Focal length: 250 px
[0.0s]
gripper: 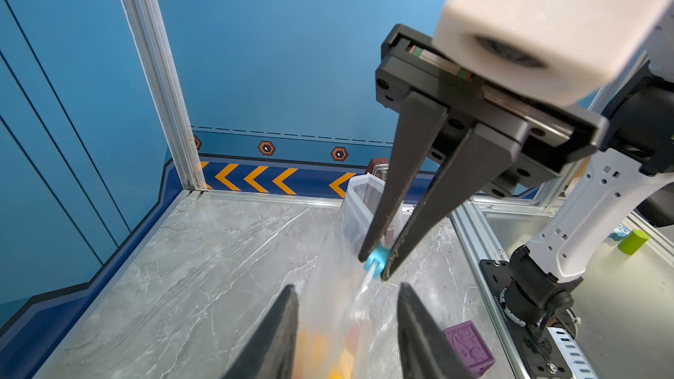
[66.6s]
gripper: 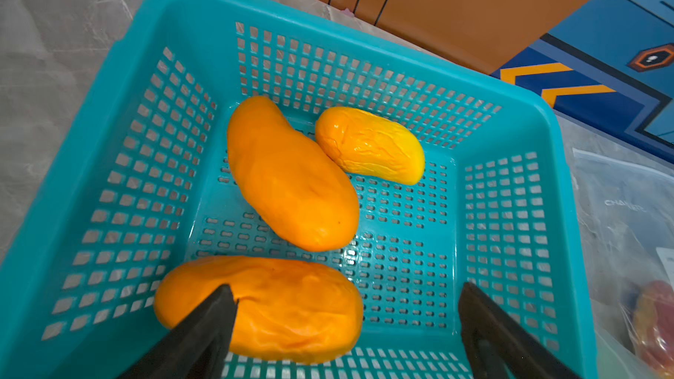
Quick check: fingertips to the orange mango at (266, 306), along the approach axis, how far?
around 42 millimeters
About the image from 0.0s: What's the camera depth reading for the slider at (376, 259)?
around 120 millimeters
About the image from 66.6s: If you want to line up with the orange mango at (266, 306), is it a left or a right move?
left
